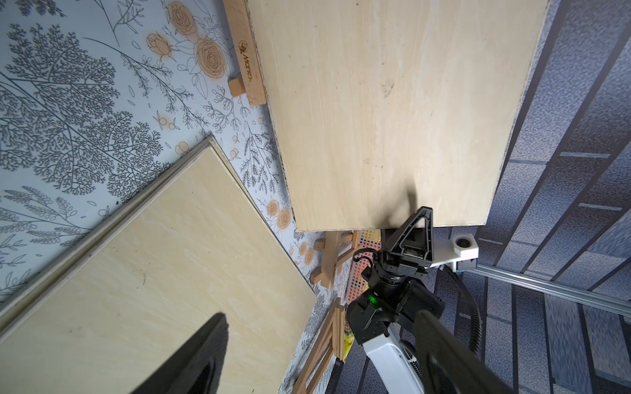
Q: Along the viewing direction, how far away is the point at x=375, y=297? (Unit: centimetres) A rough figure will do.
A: approx. 36 centimetres
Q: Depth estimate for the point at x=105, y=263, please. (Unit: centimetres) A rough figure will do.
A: approx. 19 centimetres
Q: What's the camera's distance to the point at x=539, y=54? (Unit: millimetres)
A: approx. 385 millimetres
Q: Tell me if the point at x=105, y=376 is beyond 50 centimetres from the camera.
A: no
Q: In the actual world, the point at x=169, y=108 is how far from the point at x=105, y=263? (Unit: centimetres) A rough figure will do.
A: approx. 15 centimetres
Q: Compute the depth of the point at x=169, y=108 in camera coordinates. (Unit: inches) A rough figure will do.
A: approx. 9 inches
